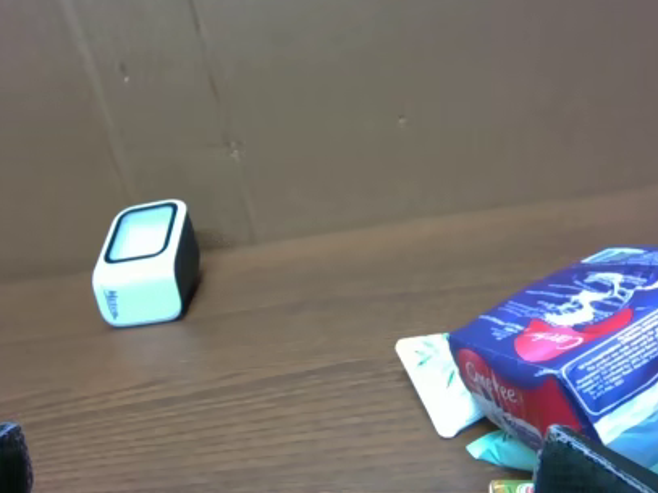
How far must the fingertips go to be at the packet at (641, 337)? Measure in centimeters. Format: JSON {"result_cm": 17.3}
